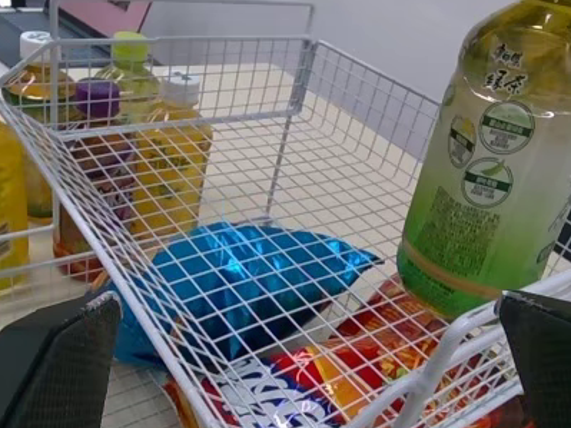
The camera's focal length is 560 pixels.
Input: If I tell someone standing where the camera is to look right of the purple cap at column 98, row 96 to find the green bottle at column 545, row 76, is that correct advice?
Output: yes
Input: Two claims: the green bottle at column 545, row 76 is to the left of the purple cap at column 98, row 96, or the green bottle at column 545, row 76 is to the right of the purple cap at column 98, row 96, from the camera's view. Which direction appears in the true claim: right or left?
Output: right
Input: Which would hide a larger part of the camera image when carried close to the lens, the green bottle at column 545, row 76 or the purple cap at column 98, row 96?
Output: the green bottle
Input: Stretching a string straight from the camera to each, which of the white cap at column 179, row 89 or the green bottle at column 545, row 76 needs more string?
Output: the white cap
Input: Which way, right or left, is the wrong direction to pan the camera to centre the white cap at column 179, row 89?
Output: right
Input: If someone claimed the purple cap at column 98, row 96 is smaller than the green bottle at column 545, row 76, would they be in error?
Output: no
